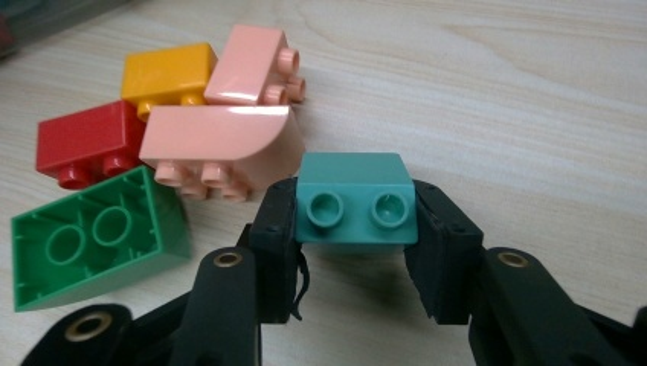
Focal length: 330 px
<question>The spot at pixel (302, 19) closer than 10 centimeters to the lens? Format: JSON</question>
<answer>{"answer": false}</answer>
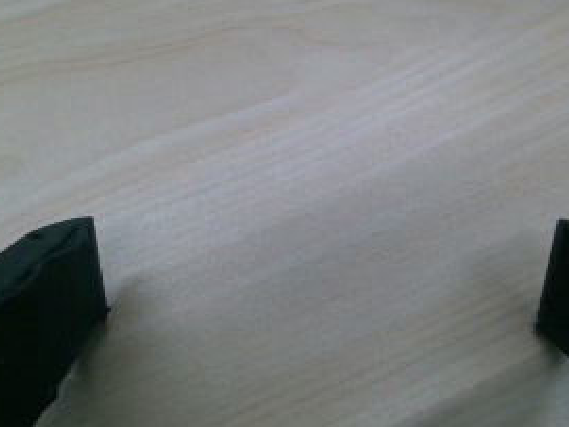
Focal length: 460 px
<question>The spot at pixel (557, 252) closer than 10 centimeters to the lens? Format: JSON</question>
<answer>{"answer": true}</answer>
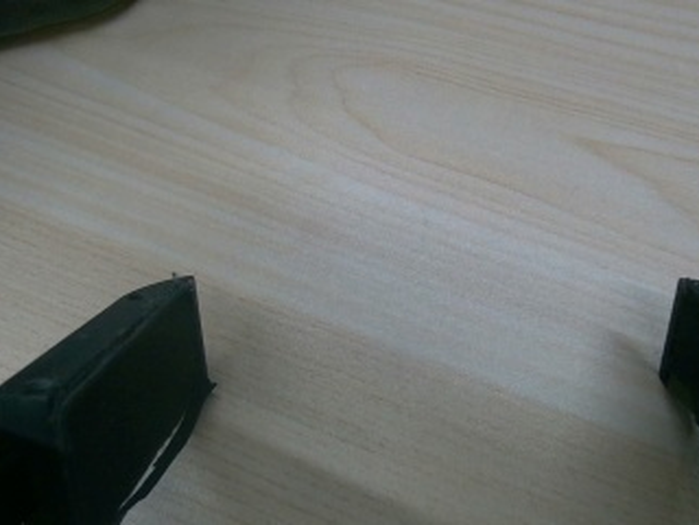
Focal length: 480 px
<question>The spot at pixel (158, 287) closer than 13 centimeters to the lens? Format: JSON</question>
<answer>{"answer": true}</answer>
